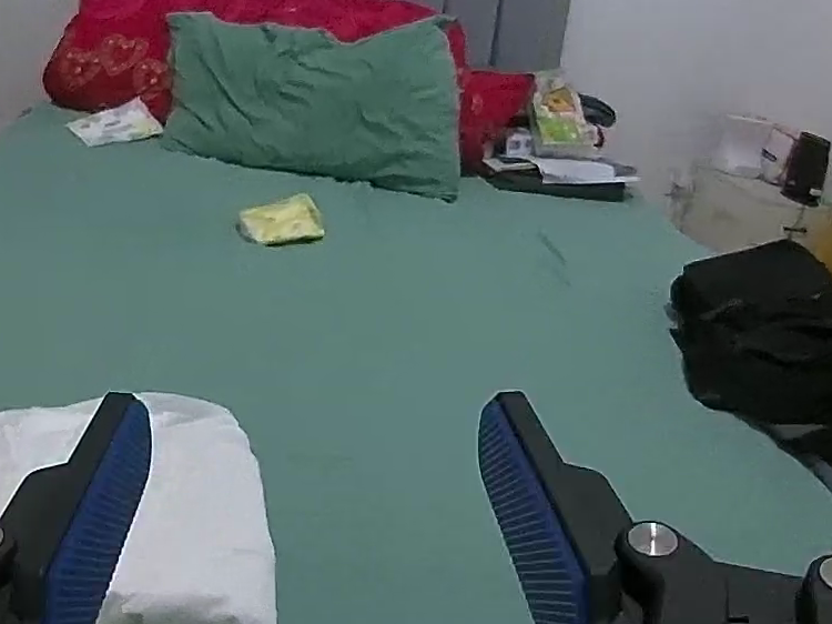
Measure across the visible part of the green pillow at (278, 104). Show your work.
Physical size ≈ 59.0 cm
Edge pixels: (174, 102), (459, 108)
Size in the image = √((459 − 174)² + (108 − 102)²) = 285 px
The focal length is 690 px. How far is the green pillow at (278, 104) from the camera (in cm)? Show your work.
Distance from the camera = focal length × physical size / size in the image = 690 × 59.0 / 285 = 142.8 cm
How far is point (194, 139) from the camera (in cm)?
138.2
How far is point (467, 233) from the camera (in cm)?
113.1
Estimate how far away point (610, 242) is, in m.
1.199
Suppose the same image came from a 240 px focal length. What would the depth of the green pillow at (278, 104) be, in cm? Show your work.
Distance from the camera = focal length × physical size / size in the image = 240 × 59.0 / 285 = 49.7 cm
